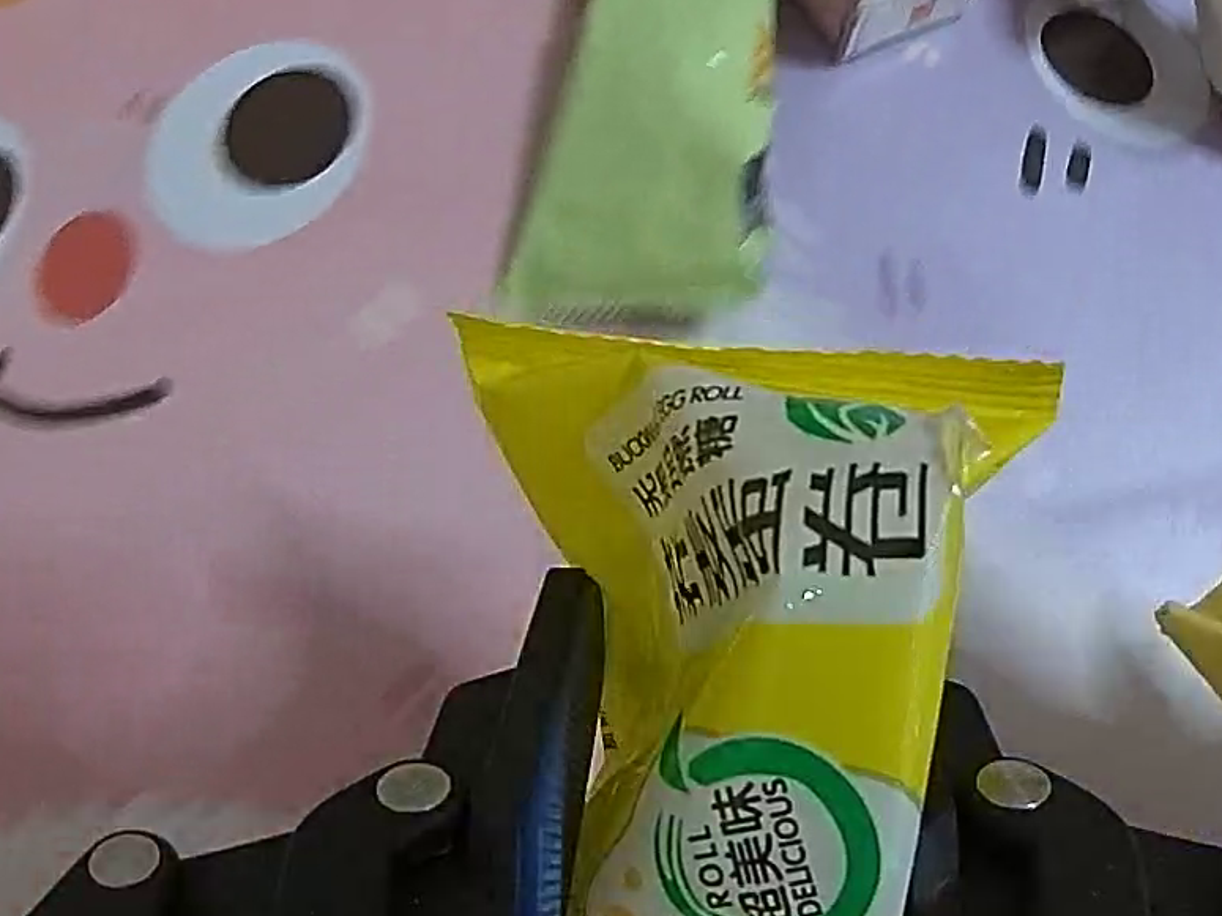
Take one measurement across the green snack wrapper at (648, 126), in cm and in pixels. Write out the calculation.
Actual size ~ 5.3 cm
Opposite edges: (552, 123), (768, 131)
Apparent size = sqrt((768 - 552)**2 + (131 - 123)**2) = 216 px
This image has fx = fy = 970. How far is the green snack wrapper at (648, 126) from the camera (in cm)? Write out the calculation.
Distance = focal length * actual size / apparent size = 970 * 5.3 / 216 = 23.8 cm
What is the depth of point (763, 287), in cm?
23.9
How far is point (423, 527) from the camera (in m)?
0.21
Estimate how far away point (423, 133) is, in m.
0.25
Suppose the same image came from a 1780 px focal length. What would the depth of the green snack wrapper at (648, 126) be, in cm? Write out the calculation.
Distance = focal length * actual size / apparent size = 1780 * 5.3 / 216 = 43.7 cm
